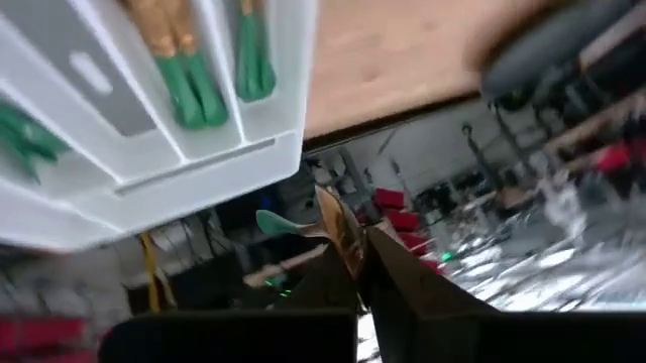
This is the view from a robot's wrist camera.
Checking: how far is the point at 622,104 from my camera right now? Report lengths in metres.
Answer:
Approximately 2.234 m.
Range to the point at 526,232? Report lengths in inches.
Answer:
I'd estimate 135.2 in.
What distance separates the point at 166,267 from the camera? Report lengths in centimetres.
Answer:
302.4 cm from the camera.
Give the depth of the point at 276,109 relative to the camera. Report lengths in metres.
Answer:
About 0.344 m.
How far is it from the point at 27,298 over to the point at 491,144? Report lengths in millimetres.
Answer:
I'd say 4760 mm.
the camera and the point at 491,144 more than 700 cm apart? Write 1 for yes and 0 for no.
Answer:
0
